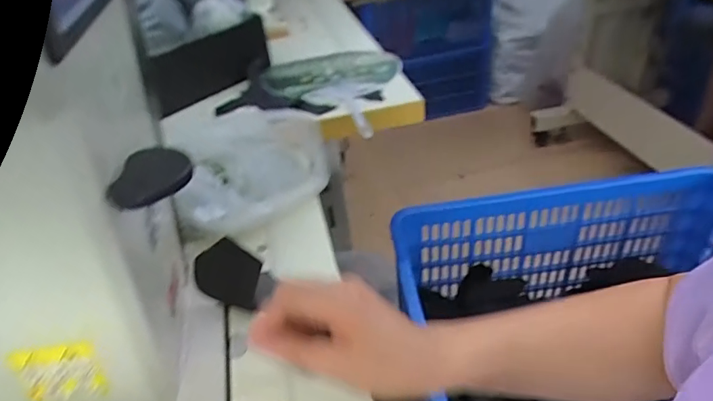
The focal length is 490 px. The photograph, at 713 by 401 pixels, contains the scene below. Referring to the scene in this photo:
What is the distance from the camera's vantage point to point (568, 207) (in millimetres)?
867

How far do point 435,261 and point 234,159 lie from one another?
0.472m

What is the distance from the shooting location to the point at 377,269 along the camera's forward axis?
110.5 centimetres

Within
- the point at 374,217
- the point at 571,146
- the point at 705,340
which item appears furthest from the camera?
the point at 571,146

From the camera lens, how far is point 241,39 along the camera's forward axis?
0.777m

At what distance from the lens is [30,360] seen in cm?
32.1

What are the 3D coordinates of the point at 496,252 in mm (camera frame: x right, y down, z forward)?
(259, 97, 900)

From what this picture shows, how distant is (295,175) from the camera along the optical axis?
0.601 metres

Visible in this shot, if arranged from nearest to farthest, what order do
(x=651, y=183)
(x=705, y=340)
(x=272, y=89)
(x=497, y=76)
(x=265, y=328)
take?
(x=705, y=340)
(x=265, y=328)
(x=272, y=89)
(x=651, y=183)
(x=497, y=76)

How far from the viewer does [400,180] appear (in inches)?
65.51

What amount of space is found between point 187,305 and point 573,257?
2.439ft

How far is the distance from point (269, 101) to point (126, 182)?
0.486 meters

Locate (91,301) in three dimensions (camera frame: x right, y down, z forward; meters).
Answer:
(-0.166, 0.063, 0.306)

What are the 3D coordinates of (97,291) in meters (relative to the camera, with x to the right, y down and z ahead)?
(-0.161, 0.056, 0.303)

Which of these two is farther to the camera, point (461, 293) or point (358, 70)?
point (461, 293)

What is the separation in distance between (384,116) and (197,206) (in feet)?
1.087

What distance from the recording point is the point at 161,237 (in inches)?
16.28

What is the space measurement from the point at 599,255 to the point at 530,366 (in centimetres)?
68.7

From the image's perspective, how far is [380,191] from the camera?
1.640 m

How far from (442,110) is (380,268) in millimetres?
1608

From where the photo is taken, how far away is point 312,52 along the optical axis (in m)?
1.011

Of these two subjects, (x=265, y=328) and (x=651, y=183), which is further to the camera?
(x=651, y=183)

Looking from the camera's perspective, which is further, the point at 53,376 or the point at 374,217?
the point at 374,217
